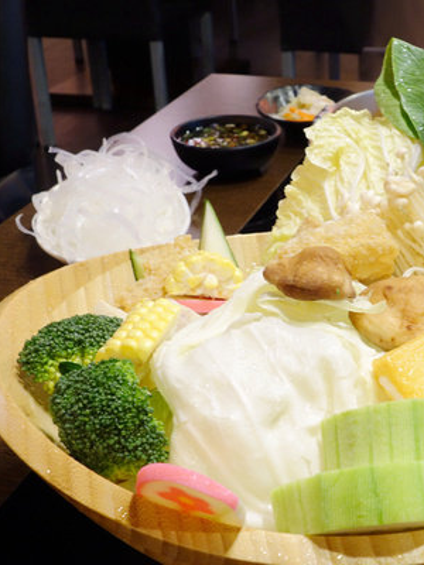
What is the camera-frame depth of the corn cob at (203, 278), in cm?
50.9
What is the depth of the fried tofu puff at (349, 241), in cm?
46.7
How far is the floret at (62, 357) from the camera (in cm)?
45.1
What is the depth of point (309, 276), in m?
0.44
